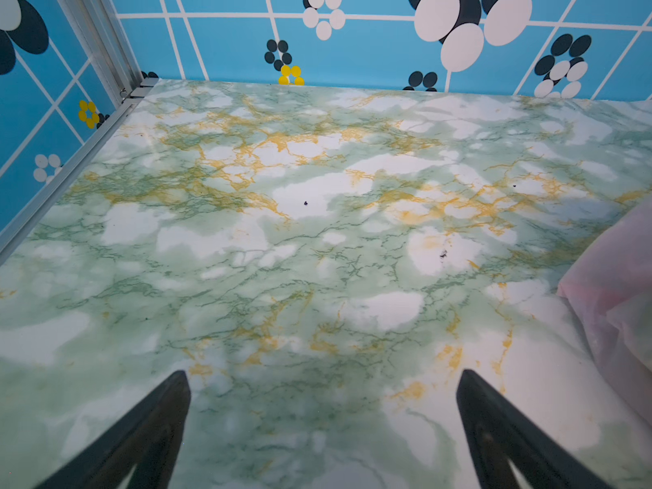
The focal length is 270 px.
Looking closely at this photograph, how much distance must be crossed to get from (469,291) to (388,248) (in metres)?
0.062

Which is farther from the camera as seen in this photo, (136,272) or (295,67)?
(295,67)

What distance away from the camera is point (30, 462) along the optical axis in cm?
13.6

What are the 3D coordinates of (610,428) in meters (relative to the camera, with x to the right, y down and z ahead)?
(0.152, 0.092, 0.155)

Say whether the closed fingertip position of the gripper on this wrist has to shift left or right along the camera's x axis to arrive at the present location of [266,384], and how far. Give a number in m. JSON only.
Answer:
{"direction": "left", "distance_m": 0.031}

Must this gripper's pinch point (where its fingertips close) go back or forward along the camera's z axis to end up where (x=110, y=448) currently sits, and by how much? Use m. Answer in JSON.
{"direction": "back", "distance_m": 0.033}

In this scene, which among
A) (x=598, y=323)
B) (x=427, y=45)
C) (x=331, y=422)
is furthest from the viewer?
(x=427, y=45)

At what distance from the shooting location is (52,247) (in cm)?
20.1

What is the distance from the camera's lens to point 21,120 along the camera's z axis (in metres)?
0.268

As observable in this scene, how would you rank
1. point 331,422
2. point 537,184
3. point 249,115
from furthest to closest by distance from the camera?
1. point 249,115
2. point 537,184
3. point 331,422

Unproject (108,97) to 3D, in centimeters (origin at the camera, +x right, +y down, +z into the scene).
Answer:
(-30.9, -19.5, 37.1)

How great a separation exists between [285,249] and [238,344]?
0.071m

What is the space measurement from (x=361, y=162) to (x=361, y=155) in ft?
0.038

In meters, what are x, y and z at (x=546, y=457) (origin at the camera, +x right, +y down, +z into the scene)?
(0.049, 0.044, 0.065)

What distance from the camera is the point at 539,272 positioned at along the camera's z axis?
209mm

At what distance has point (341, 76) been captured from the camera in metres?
0.390

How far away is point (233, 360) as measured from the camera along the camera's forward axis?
16.4cm

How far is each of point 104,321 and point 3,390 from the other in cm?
5.0

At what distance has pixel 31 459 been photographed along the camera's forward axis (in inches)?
5.35

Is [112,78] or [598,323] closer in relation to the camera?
[598,323]

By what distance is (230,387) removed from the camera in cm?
15.7

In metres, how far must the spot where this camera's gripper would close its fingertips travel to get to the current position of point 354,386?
0.072

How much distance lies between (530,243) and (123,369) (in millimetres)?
295

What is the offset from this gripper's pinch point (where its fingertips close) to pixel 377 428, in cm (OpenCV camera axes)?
(2.9, 4.5, 5.2)

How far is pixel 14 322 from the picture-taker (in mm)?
171

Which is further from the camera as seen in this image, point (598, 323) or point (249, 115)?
point (249, 115)

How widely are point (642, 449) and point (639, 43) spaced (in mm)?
488
